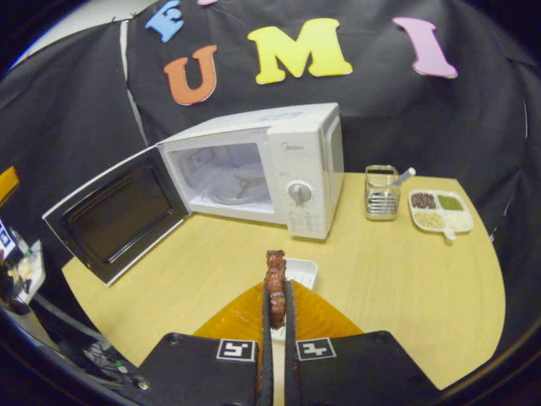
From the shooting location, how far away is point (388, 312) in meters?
0.241

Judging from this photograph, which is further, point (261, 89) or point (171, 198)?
point (261, 89)

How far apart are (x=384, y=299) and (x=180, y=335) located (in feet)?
1.043

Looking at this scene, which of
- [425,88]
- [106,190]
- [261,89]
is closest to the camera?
[106,190]

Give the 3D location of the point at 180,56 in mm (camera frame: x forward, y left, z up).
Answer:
(638, 398, 739)

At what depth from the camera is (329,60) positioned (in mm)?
520

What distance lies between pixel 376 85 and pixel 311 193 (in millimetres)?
523

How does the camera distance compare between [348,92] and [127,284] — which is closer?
[127,284]

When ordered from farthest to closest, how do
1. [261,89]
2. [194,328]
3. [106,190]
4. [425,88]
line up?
[261,89], [425,88], [106,190], [194,328]

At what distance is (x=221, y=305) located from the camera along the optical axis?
12.78 inches

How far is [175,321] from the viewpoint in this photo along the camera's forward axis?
11.76 inches

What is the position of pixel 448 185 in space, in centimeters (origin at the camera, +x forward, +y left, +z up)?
(45.1, -53.1, 5.7)

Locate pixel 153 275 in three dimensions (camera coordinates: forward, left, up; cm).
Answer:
(41.7, 28.0, -19.8)

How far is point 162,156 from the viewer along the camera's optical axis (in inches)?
18.69

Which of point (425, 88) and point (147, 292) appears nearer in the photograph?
point (147, 292)

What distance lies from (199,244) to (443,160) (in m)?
0.864

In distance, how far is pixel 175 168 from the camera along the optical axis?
0.511 metres

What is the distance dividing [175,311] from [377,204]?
1.643 feet

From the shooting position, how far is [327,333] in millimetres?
76

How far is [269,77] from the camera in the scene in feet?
2.074

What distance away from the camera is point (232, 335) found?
76mm

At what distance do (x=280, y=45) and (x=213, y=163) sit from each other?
0.552 metres

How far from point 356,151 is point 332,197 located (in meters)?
0.397
